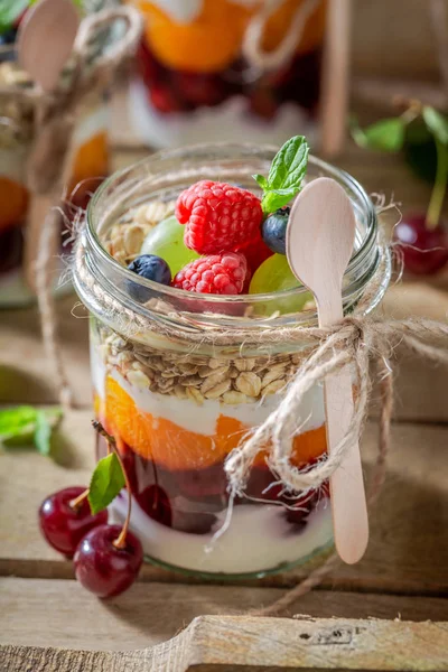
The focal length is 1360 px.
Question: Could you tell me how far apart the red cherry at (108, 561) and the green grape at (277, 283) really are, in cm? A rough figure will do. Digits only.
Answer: 10

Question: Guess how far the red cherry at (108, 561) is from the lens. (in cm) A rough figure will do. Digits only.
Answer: 41

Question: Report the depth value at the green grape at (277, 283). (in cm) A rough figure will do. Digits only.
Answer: 39

